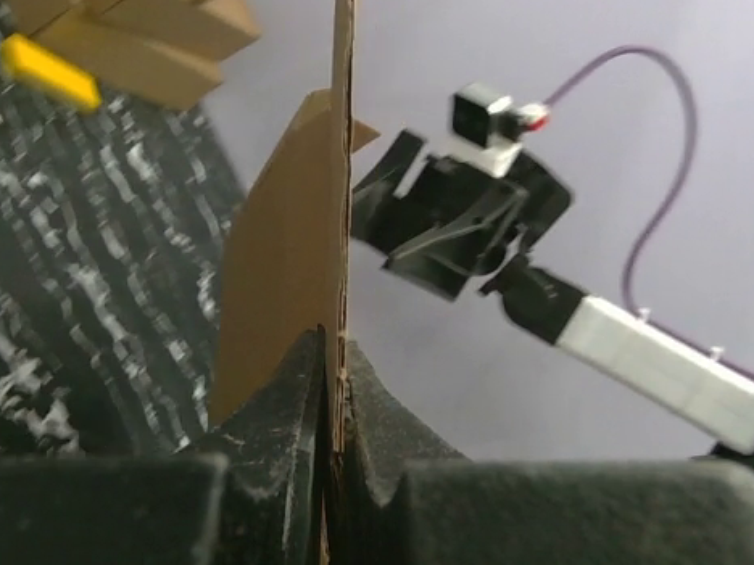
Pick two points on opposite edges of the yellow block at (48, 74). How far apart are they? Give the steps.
Actual size ≈ 9.2 cm
Endpoints: (0, 47), (99, 104)
Size in pixels = sqrt((99 - 0)^2 + (104 - 47)^2) = 114 px
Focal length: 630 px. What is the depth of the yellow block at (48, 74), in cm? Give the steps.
Depth = focal length * actual size / size in pixels = 630 * 9.2 / 114 = 50.8 cm
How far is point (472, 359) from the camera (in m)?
0.864
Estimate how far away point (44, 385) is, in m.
0.376
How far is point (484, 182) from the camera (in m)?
0.493
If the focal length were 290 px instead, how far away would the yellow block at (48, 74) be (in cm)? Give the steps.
Depth = focal length * actual size / size in pixels = 290 * 9.2 / 114 = 23.4 cm
